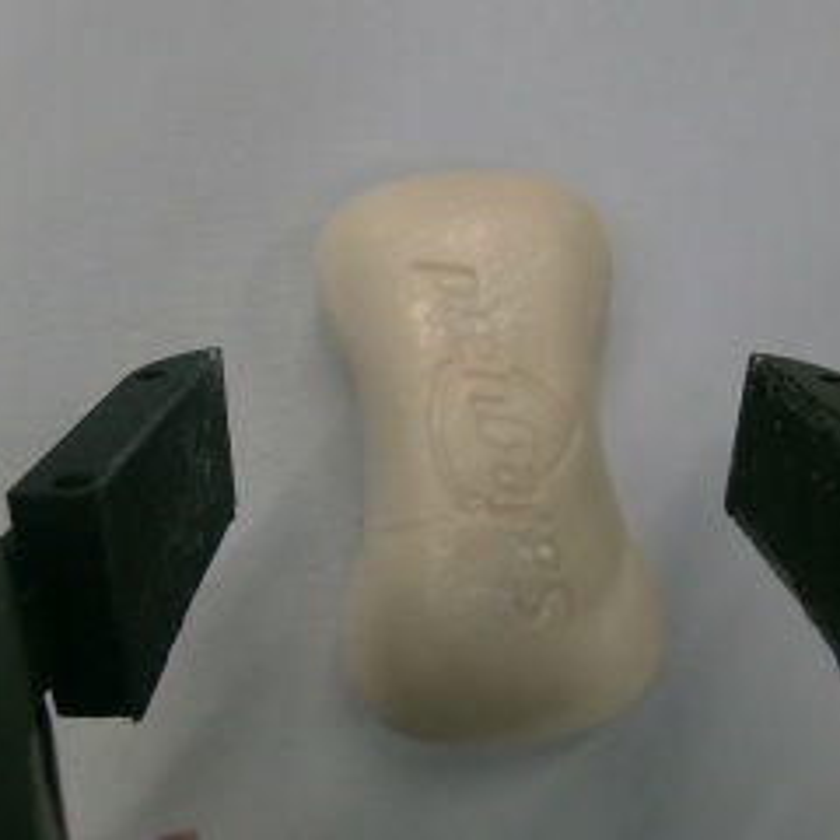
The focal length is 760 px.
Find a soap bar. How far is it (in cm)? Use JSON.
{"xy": [502, 621], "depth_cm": 11.2}
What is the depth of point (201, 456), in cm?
9.7
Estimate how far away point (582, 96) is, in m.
0.160
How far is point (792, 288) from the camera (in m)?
0.157
